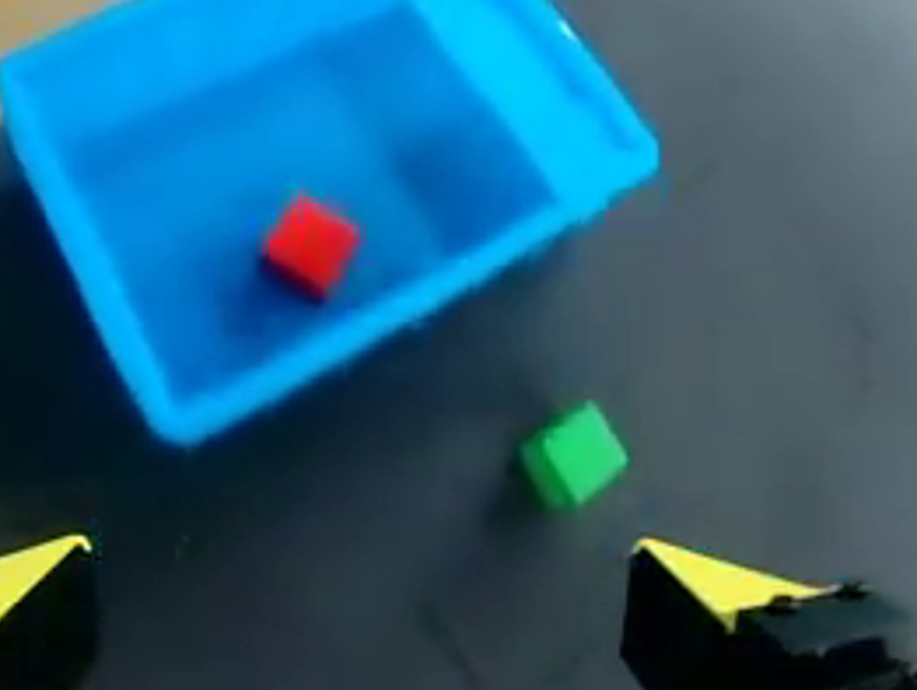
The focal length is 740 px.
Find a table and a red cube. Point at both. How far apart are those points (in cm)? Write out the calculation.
Table: pixel (362, 569), depth ≈ 28.3 cm
Red cube: pixel (309, 250), depth ≈ 29.0 cm
Gap across the image ≈ 13.0 cm
Depth gap = 29.0 - 28.3 = 0.7 cm
Total distance = sqrt(gap across the image^2 + depth gap^2) = sqrt(13.0^2 + 0.7^2) = 13.0 cm
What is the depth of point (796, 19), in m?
0.443
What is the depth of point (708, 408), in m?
0.327
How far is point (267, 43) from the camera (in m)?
0.337
